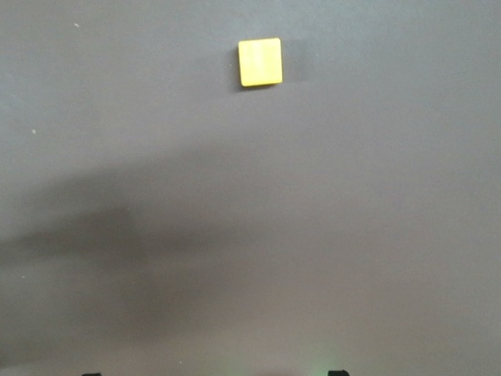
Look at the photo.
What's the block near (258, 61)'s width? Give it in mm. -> roughly 52 mm
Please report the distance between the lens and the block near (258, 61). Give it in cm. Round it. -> roughly 46 cm
